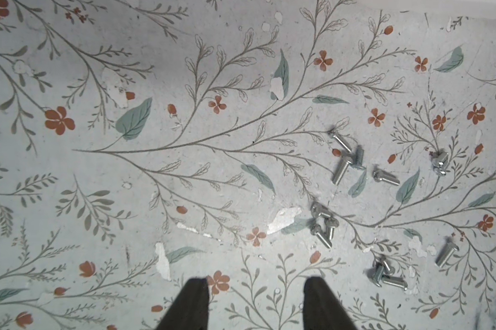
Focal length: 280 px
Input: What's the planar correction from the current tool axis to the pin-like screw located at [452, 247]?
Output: right 16.3 centimeters; down 10.1 centimeters
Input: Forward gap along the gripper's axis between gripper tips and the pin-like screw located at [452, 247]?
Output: 11.0 centimeters
